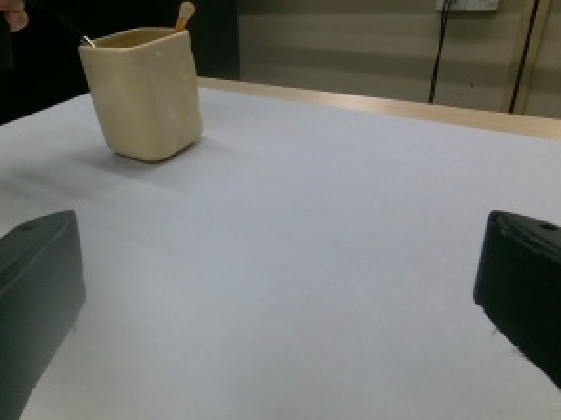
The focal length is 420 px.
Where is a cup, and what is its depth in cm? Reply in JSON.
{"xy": [142, 90], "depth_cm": 36.0}
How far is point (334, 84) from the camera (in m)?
1.628
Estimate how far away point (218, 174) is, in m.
0.368
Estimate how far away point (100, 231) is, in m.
0.313
